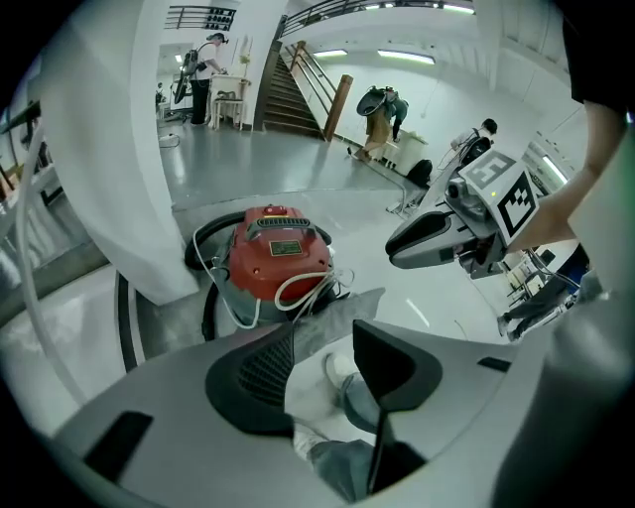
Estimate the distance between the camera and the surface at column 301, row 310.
about 10.4 inches

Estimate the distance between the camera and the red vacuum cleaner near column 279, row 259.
about 10.3 inches

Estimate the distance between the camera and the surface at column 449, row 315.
about 34.1 inches

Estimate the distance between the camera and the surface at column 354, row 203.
about 44.6 inches

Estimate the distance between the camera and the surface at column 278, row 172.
about 32.6 inches

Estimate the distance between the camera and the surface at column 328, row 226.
about 42.9 inches

